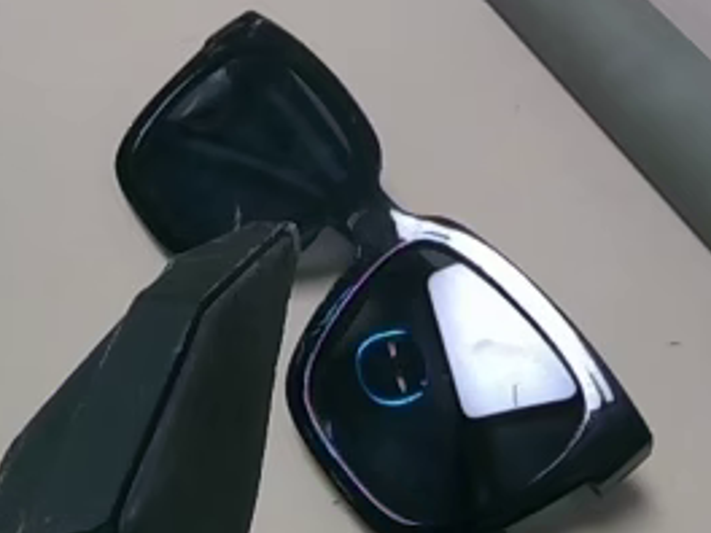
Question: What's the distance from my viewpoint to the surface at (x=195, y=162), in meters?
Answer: Somewhere near 0.235 meters.

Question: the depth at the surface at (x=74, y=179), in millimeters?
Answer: I'd say 239 millimeters.

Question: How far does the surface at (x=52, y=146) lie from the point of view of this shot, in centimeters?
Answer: Approximately 24.4 centimeters.

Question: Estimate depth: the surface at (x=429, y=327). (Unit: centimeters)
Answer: It's roughly 20.8 centimeters from the lens.

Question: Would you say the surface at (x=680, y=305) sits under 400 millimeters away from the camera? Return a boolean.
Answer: True

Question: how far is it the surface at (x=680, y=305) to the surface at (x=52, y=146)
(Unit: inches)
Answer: roughly 5.8 inches

